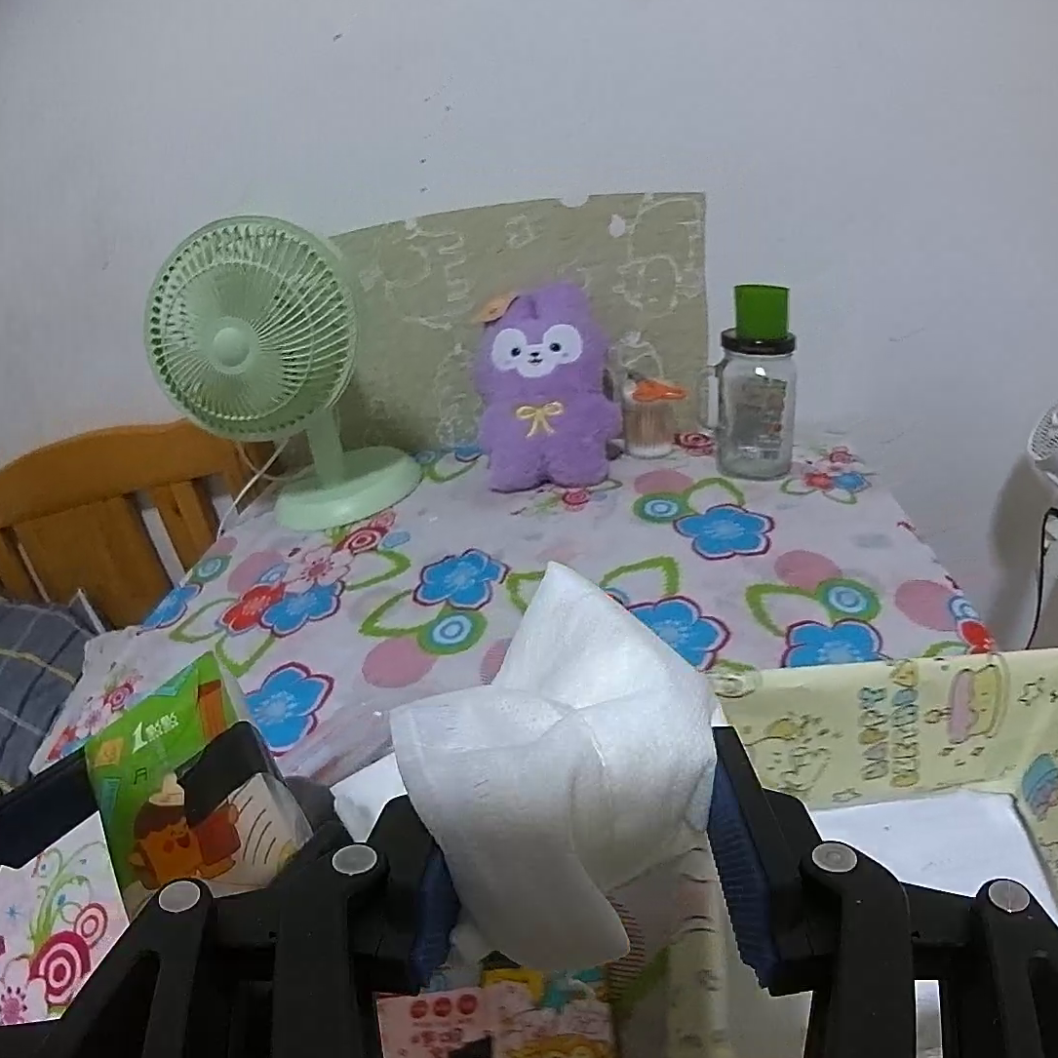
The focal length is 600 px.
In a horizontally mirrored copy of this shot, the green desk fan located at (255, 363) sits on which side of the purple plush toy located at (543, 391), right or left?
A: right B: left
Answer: A
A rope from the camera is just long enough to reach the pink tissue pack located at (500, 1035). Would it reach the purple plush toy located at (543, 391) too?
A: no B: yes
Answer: A
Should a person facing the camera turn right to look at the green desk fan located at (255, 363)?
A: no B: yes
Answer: B
